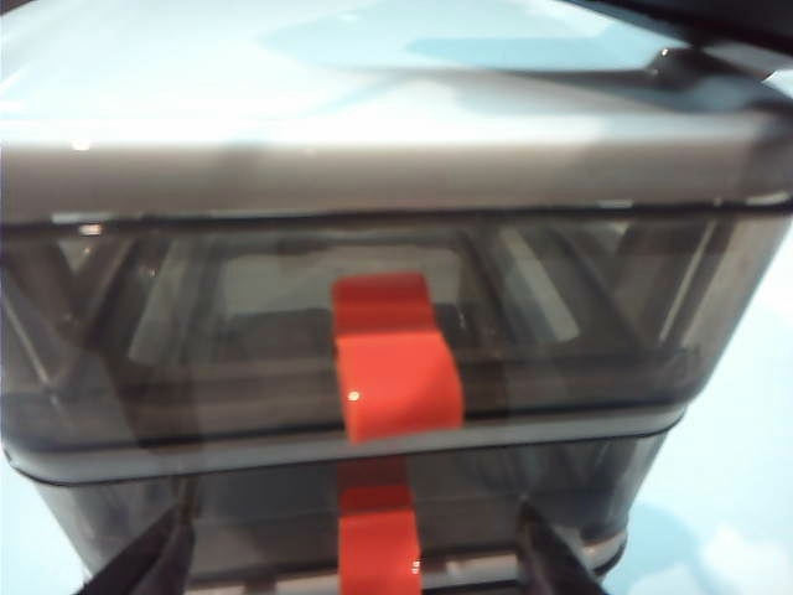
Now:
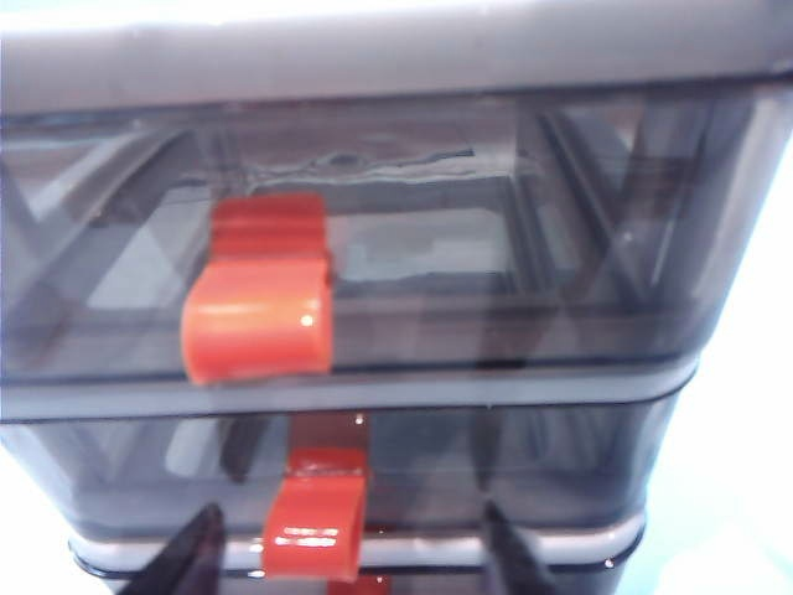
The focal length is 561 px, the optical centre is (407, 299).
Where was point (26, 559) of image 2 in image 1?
out of view
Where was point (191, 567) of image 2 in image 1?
on the gripper
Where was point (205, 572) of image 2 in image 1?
on the gripper
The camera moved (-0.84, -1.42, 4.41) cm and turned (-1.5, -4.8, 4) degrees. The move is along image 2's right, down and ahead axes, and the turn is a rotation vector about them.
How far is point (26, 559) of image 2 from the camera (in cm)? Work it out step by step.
Same point in image 1: out of view, so can't triangulate
Depth by eye ≈ 18.3 cm
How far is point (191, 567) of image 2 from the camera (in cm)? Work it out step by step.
Same point in image 1: it moves with the camera, so can't triangulate
Depth by eye ≈ 8.0 cm
